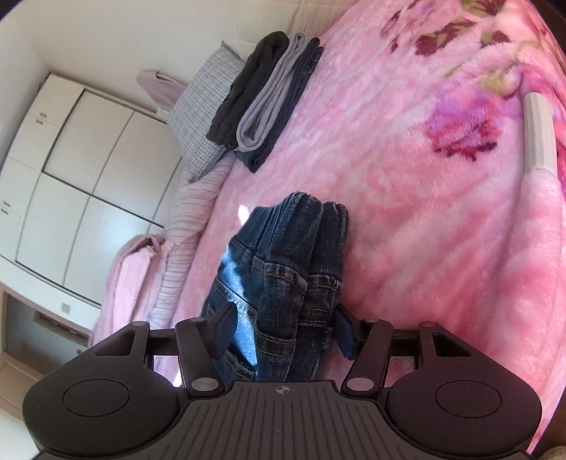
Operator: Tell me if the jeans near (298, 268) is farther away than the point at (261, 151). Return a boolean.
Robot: False
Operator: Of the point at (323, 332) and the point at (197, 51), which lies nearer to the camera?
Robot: The point at (323, 332).
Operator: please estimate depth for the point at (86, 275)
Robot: 193.9 centimetres.
